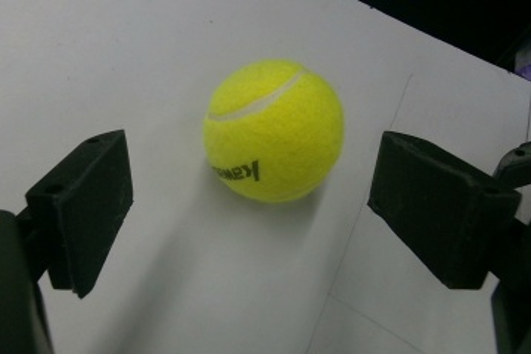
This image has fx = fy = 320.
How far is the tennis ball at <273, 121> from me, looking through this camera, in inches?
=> Roughly 4.9 in.
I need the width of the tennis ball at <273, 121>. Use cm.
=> 6.1 cm, roughly.
